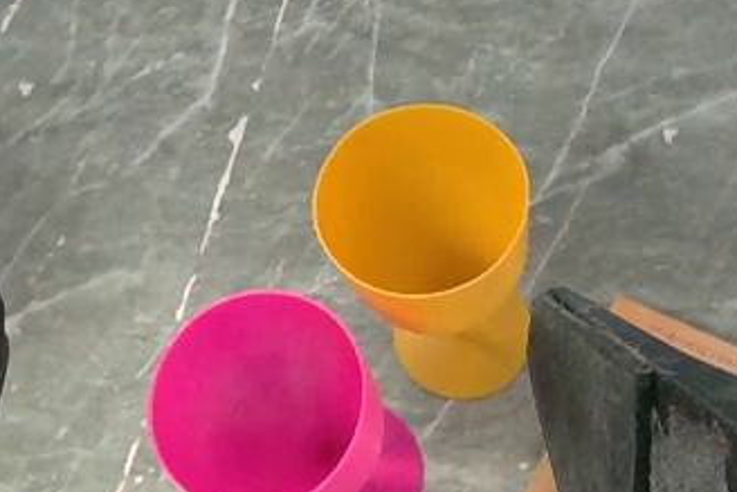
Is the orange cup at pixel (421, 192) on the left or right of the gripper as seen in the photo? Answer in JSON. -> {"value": "right"}
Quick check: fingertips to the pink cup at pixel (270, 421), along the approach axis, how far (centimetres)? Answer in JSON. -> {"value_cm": 9.1}
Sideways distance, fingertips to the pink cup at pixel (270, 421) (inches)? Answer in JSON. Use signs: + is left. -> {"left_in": 0.4}
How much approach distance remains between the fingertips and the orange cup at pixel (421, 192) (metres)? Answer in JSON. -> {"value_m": 0.173}
